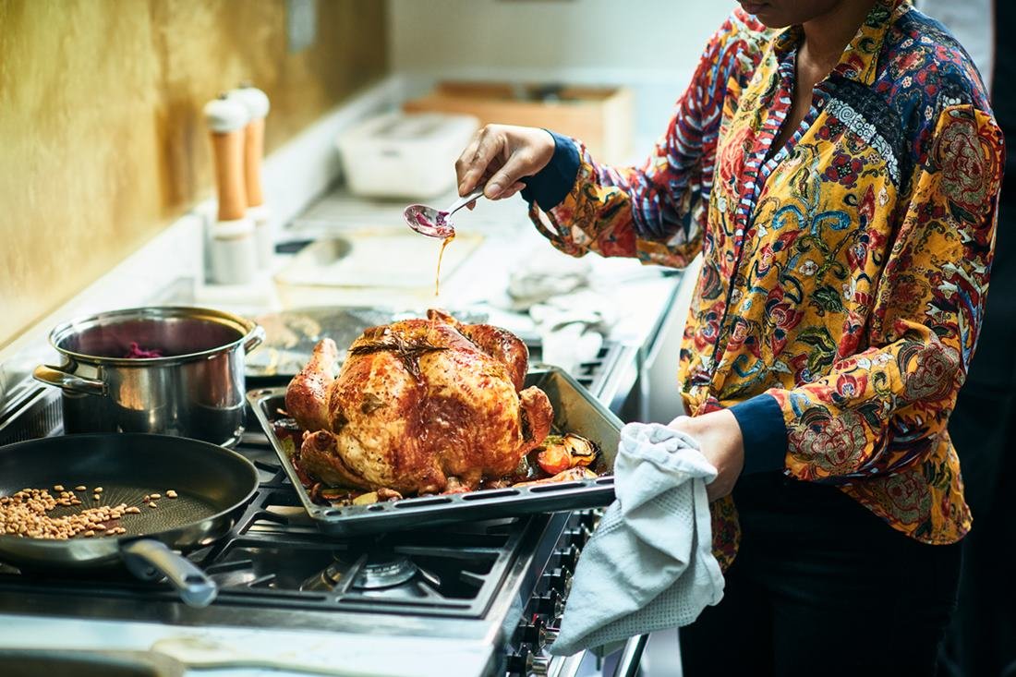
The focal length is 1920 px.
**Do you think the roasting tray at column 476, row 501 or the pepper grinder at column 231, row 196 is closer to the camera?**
the roasting tray

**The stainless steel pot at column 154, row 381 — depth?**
234.3 cm

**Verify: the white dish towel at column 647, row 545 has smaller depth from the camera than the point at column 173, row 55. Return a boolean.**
true

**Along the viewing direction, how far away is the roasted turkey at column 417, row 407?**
224.2 cm

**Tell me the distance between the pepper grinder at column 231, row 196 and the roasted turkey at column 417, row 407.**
101.7 cm

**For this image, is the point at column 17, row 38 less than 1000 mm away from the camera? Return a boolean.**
false

